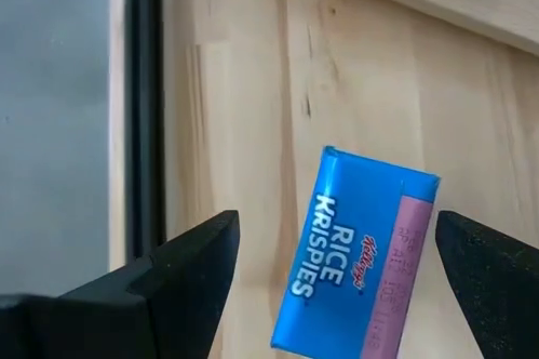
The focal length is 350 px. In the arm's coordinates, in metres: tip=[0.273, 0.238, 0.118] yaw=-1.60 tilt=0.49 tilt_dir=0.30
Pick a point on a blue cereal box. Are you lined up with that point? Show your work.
Blue cereal box: pixel (354, 261)
Going straight down, the gripper lands at: (344, 227)
Offset right in the image ≈ 0.003 m
Offset up in the image ≈ -0.010 m
Image right, in the arm's axes = (cos(yaw), sin(yaw)) = (cos(-1.60), sin(-1.60)) = (-0.029, -1.000)
Image up, in the arm's axes = (-sin(yaw), cos(yaw)) = (1.000, -0.029)
Move = offset right × image right + offset up × image up = 0.003 × (-0.029, -1.000) + (-0.010) × (1.000, -0.029) = (-0.010, -0.003) m
Goal = tip + move = (0.273, 0.238) + (-0.010, -0.003) = (0.263, 0.235) m
Distance to move = √((-0.010)² + (-0.003)²) = 0.010 m
Lined up (within 0.02 m)? 0.010 < 0.02, so yes
